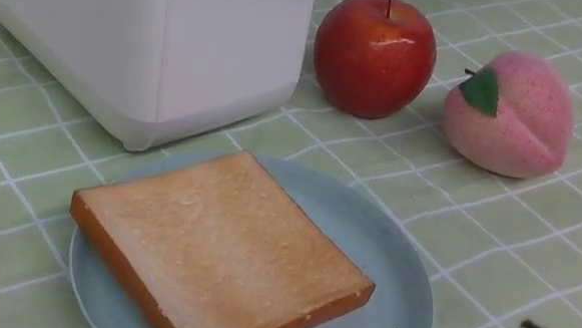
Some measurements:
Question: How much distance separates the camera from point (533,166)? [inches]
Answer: I'd say 22.7 inches.

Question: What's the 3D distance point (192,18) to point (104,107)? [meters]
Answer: roughly 0.078 meters

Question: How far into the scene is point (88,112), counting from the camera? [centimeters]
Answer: Depth: 55.9 centimeters.

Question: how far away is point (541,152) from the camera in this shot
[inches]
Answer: Estimated at 22.6 inches.

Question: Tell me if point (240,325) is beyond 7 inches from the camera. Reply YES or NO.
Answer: YES.

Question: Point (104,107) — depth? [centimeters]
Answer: Looks like 51.1 centimeters.

